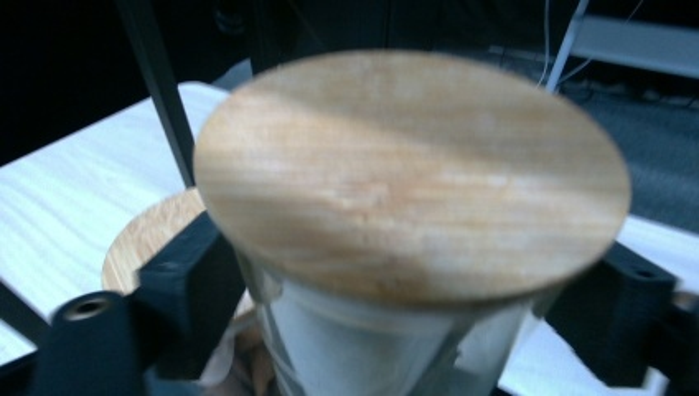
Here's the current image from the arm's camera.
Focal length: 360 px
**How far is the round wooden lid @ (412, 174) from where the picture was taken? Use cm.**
4.9

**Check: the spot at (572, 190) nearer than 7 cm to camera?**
yep

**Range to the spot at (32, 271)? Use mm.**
247

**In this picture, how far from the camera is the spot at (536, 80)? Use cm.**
183.2

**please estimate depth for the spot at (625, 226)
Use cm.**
27.5

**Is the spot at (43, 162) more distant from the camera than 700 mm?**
nope

